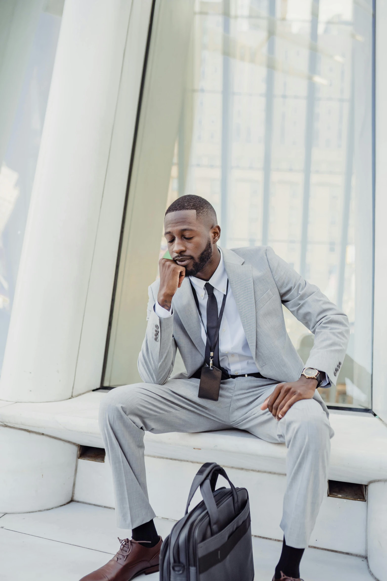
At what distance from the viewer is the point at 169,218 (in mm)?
1624

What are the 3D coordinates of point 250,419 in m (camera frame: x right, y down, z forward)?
(0.21, 0.48, 1.50)

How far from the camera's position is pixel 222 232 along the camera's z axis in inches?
105

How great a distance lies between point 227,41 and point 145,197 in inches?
49.1

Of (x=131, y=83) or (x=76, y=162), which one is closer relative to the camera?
(x=76, y=162)

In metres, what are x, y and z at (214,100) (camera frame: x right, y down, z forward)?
(0.15, -1.31, 2.80)

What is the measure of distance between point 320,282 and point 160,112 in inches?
63.5

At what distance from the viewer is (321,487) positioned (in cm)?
118

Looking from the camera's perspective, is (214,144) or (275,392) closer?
(275,392)

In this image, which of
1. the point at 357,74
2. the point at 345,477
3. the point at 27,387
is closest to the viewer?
the point at 345,477

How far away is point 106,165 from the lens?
7.93 feet

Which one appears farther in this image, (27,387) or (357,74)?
(357,74)

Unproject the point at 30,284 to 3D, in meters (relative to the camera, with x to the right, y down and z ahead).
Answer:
(-0.86, -0.03, 2.12)

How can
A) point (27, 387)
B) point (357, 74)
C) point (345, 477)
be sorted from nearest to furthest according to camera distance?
point (345, 477) → point (27, 387) → point (357, 74)

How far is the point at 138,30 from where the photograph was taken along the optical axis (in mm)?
2711

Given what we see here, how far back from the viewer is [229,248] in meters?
2.34

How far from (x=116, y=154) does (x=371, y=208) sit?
161 centimetres

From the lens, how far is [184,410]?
5.05ft

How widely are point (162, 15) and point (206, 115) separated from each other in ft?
2.74

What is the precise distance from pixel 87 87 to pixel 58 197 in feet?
2.21

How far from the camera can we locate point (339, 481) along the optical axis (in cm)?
171

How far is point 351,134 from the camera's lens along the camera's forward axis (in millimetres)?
2572

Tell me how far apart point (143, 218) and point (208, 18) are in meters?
1.51
